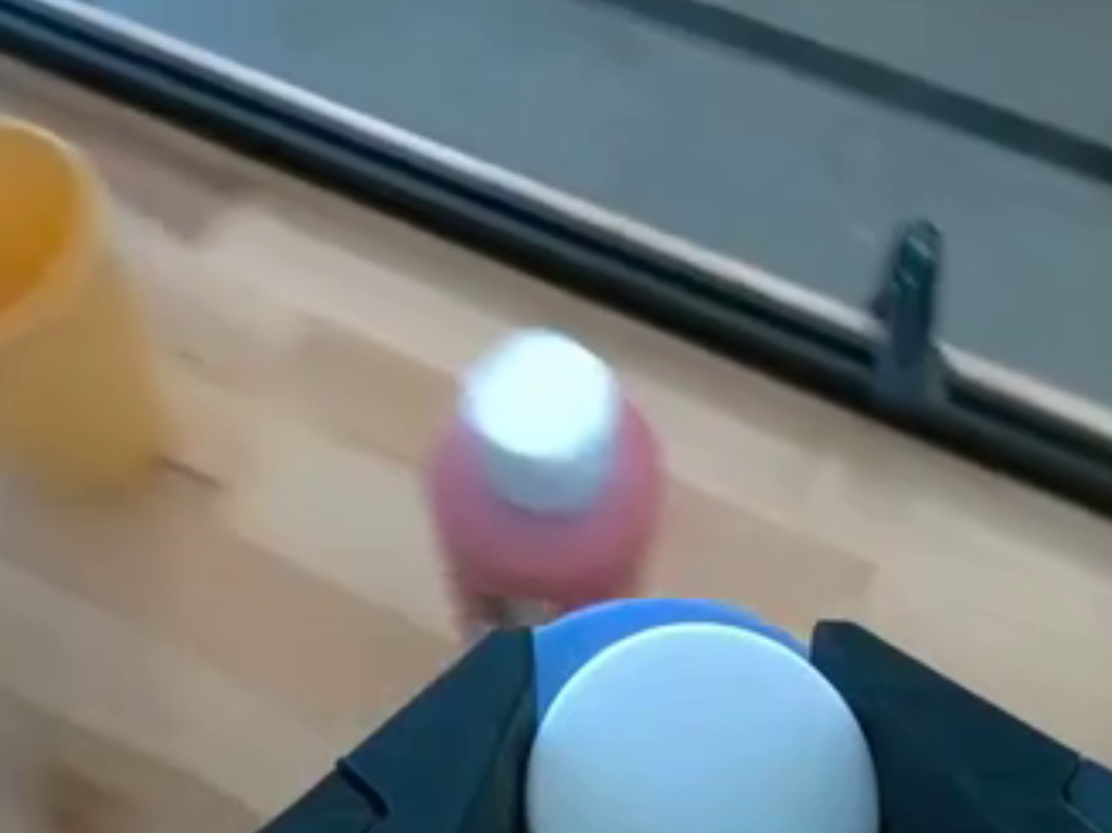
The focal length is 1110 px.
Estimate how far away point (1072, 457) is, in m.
0.372
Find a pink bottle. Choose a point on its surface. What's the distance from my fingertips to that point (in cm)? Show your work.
Where the fingertips would meet: pixel (701, 681), depth ≈ 10.9 cm
Pink bottle: pixel (549, 450), depth ≈ 20.1 cm
Ahead = object depth - fingertip depth = 20.1 - 10.9 = 9.2 cm
Right of the fingertips ≈ -1.9 cm
Down from the fingertips ≈ -2.6 cm
Total distance = √(ahead² + right² + down²) = √(9.2² + (-1.9)² + (-2.6)²) = 9.7 cm
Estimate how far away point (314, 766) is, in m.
0.334
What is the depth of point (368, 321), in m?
0.410
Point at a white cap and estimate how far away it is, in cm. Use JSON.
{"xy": [702, 793], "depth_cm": 8.2}
